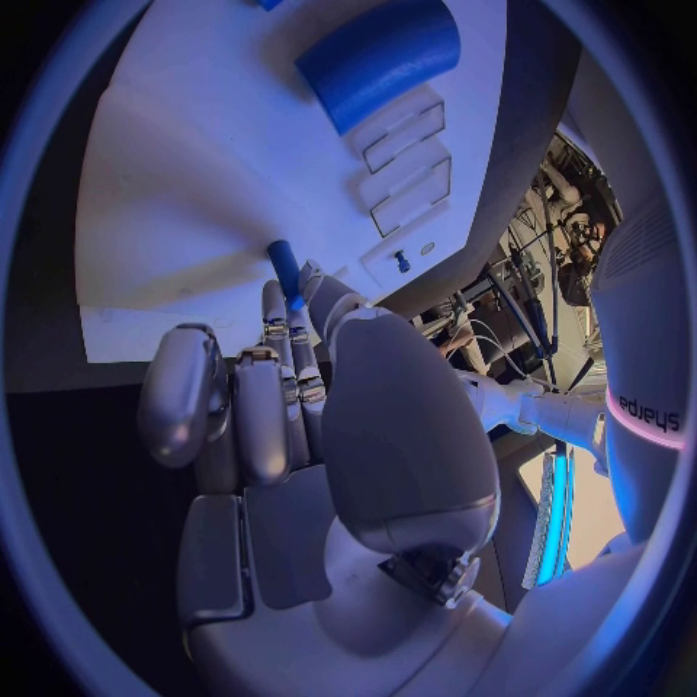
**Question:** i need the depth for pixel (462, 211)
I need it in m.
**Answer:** 0.193 m

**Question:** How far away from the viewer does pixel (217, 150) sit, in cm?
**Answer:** 6.3 cm

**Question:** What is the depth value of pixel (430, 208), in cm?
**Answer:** 16.7 cm

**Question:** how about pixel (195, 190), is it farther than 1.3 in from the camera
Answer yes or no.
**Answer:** yes

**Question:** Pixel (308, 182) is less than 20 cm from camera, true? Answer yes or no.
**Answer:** yes

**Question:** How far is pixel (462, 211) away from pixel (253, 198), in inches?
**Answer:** 9.2 in

